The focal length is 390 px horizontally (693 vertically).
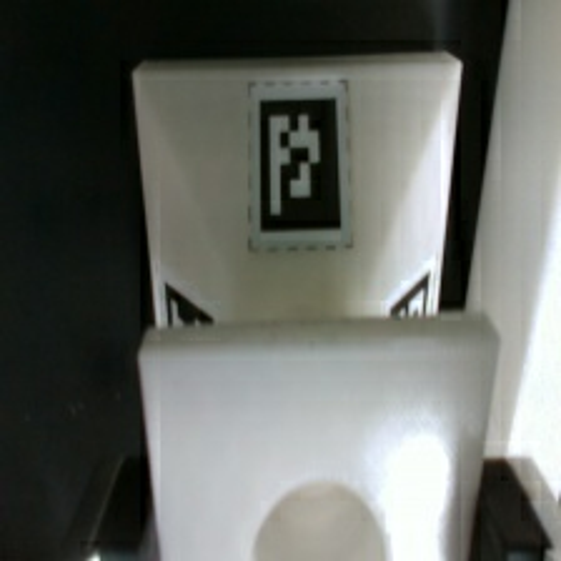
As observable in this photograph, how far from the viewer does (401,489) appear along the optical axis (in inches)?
2.72

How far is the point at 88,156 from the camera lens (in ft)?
0.374

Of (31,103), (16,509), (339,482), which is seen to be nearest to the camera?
(339,482)

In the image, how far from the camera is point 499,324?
116mm

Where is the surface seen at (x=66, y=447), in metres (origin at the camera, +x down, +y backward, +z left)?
(0.033, -0.136, 0.075)

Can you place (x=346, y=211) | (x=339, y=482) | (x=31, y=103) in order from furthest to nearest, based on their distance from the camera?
(x=31, y=103) → (x=346, y=211) → (x=339, y=482)

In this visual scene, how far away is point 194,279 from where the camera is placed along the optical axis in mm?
89

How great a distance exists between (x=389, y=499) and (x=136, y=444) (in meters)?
0.099

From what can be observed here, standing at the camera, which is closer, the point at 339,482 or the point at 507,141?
the point at 339,482

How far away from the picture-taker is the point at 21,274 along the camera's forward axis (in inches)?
4.74

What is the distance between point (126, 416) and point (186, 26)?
0.076 metres

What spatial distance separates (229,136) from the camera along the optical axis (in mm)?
89

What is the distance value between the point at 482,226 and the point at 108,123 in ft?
0.373

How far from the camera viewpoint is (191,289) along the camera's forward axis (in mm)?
90

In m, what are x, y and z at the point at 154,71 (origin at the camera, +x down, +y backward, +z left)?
(-0.027, -0.093, 0.031)

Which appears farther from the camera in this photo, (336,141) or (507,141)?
(507,141)

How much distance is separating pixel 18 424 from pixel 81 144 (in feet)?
0.201

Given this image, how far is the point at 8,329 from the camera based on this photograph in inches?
4.89

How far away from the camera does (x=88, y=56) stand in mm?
108

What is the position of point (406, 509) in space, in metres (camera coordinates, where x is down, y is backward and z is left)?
(0.023, -0.070, -0.022)

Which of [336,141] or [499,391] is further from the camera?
[499,391]

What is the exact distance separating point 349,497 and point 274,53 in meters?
0.072
